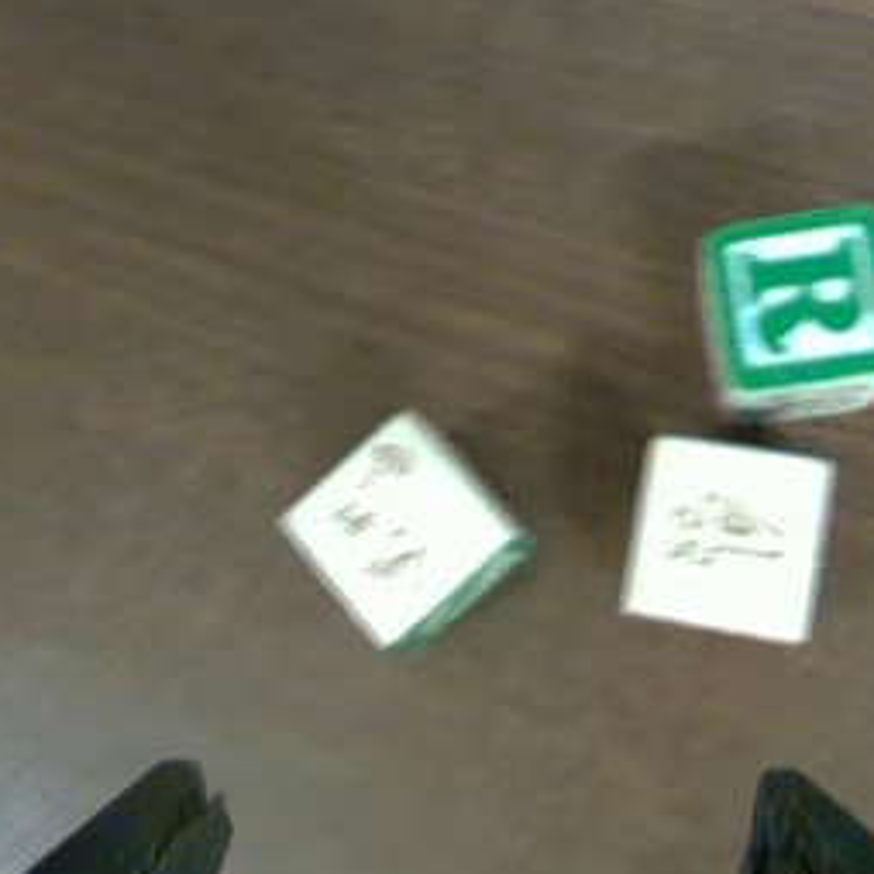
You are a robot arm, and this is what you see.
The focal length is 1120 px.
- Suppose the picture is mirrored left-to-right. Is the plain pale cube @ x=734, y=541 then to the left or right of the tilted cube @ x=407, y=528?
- Left
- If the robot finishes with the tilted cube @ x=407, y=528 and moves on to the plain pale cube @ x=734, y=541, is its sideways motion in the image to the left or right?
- Right
